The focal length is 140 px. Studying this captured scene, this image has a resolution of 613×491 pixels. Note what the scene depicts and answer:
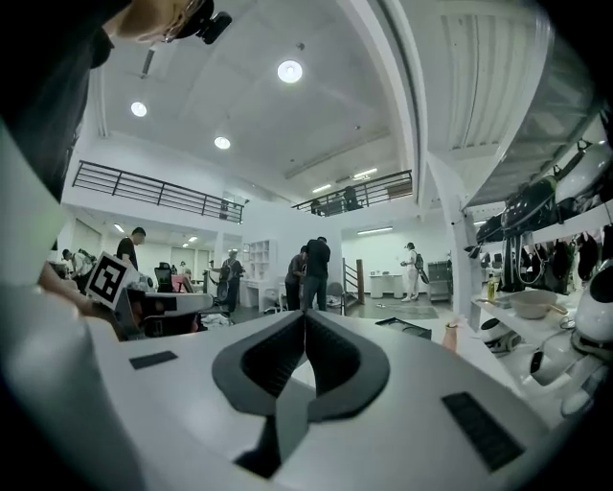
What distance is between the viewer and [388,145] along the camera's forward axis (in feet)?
15.157

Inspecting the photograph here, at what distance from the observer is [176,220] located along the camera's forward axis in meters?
3.770

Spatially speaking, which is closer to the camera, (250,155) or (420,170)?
(420,170)

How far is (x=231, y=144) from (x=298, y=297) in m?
5.768

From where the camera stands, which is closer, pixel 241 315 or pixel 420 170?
pixel 420 170

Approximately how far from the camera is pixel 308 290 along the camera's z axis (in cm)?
214.9

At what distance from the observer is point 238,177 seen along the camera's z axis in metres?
5.823

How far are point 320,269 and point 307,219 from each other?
1555mm

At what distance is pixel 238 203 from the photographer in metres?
5.692

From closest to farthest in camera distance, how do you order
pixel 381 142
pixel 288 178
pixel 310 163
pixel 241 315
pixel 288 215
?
pixel 241 315
pixel 288 215
pixel 381 142
pixel 310 163
pixel 288 178

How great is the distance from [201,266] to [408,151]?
10389 millimetres

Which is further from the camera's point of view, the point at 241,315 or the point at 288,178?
the point at 288,178

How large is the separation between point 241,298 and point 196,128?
588.2cm

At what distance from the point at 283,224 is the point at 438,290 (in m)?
5.165

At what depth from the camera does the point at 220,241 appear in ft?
15.319

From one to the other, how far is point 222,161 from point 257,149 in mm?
1642

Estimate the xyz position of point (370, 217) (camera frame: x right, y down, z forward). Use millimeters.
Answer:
(1907, -804, 4135)

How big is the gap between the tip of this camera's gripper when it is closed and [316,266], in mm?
2136

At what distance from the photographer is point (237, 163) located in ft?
17.686

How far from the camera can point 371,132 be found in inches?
164.60

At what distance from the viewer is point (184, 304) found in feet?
0.464

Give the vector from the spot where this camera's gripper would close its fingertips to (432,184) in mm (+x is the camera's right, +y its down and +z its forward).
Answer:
(2098, -1041, 1766)

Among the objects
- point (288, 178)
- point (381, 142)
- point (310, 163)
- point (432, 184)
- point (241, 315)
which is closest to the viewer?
point (432, 184)

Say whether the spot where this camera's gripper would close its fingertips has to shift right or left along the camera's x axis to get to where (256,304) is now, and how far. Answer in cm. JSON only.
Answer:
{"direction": "left", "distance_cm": 143.9}

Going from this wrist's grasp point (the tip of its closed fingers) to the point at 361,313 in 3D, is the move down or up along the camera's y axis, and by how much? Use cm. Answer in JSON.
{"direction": "down", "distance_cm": 153.9}

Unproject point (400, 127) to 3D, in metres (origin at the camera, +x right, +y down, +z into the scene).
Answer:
(2.760, -3.435, 3.130)

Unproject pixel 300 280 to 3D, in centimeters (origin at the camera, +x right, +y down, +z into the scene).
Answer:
(-12.1, 66.4, 258.1)
